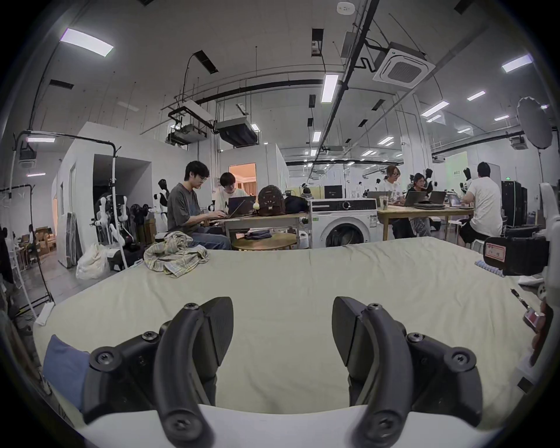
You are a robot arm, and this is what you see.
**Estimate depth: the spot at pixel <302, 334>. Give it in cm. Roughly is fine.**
31

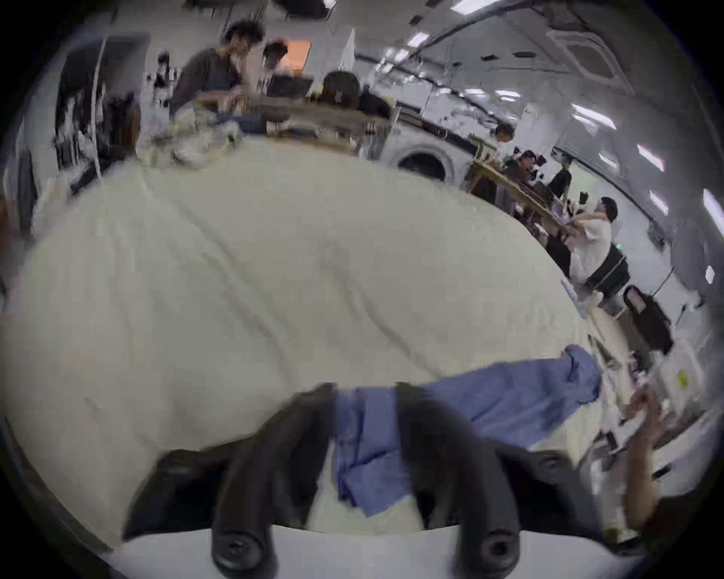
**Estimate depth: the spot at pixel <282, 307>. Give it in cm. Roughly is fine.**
22

